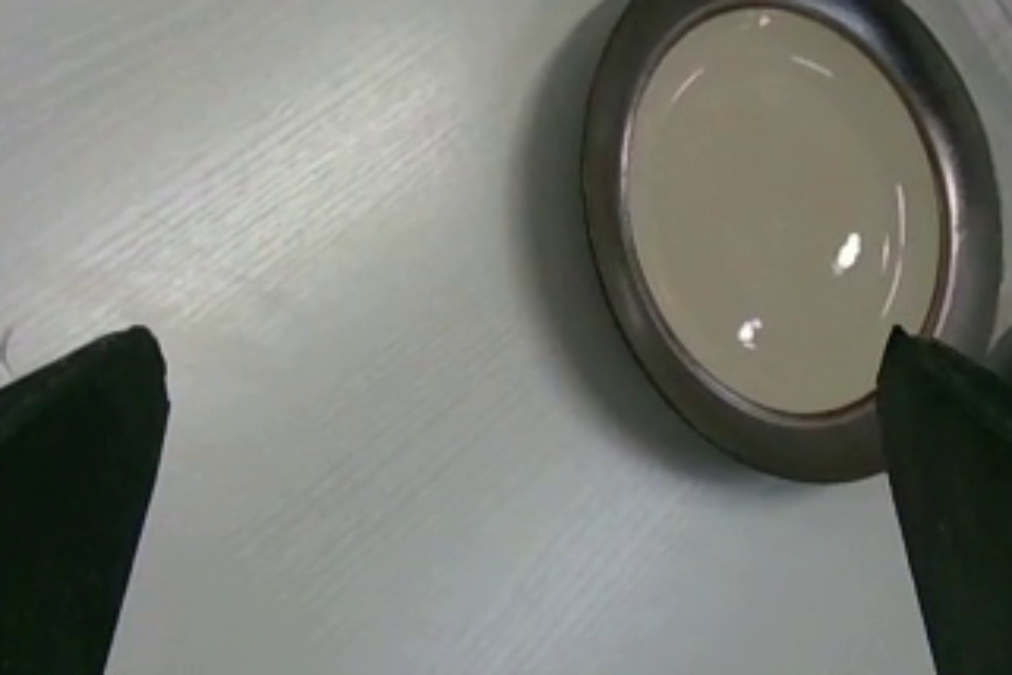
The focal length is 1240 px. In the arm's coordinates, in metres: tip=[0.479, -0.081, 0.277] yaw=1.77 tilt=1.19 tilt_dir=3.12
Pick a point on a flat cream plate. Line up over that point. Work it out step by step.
Flat cream plate: at (789, 206)
Going straight down, the gripper lands at: (137, 471)
Error right in the picture ≈ 0.252 m
Error up in the picture ≈ 0.111 m
Picture right, in the arm's axes = (cos(yaw), sin(yaw)) = (cos(1.77), sin(1.77)) = (-0.198, 0.980)
Picture up, in the arm's axes = (-sin(yaw), cos(yaw)) = (-0.980, -0.198)
Move = error right × picture right + error up × picture up = 0.252 × (-0.198, 0.980) + 0.111 × (-0.980, -0.198) = (-0.159, 0.225) m
Target = tip + move = (0.479, -0.081) + (-0.159, 0.225) = (0.320, 0.144) m
Length of the move = √((-0.159)² + 0.225²) = 0.276 m
Lined up before the move (within 0.02 m)? 0.276 ≥ 0.02, so no
